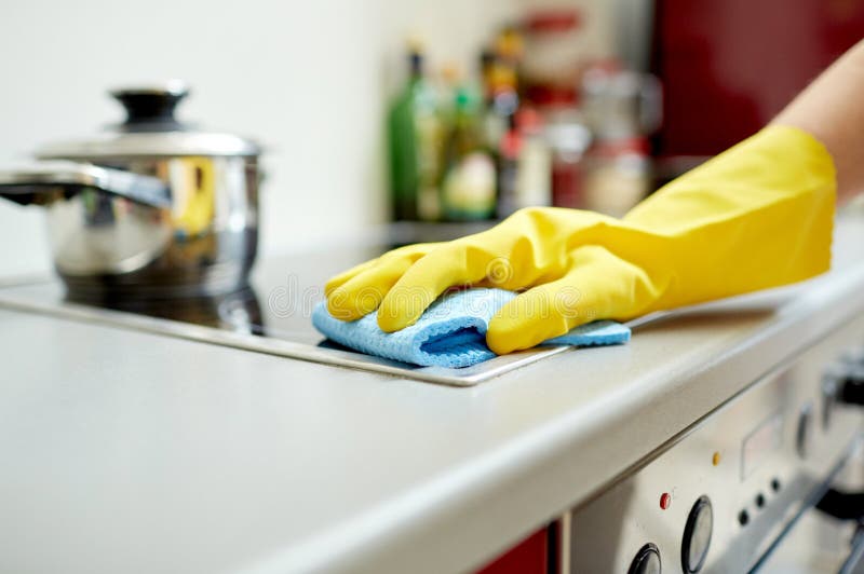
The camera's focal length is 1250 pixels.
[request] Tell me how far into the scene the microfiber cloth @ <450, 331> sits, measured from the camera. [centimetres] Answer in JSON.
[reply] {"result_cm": 72.0}
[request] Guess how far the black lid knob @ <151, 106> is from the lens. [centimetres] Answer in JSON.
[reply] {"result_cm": 95.4}
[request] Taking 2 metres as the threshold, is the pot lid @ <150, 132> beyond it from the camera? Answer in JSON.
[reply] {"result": false}
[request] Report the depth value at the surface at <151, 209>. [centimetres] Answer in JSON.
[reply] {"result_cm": 92.4}
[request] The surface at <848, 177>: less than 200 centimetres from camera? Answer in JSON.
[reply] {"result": true}
